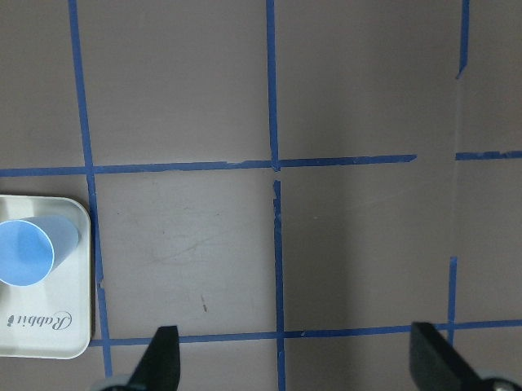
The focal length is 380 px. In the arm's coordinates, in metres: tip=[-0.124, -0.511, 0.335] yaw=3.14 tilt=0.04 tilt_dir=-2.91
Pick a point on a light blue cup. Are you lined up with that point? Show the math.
Light blue cup: at (35, 243)
Where the gripper would land: (265, 213)
Error right in the picture ≈ -0.298 m
Error up in the picture ≈ -0.030 m
Picture right, in the arm's axes = (cos(yaw), sin(yaw)) = (cos(3.14), sin(3.14)) = (-1.000, 0.002)
Picture up, in the arm's axes = (-sin(yaw), cos(yaw)) = (-0.002, -1.000)
Move = error right × picture right + error up × picture up = -0.298 × (-1.000, 0.002) + (-0.030) × (-0.002, -1.000) = (0.298, 0.029) m
New position = tip + move = (-0.124, -0.511) + (0.298, 0.029) = (0.174, -0.482) m
Distance to move = √(0.298² + 0.029²) = 0.299 m
Lined up (within 0.02 m)? 0.299 ≥ 0.02, so no
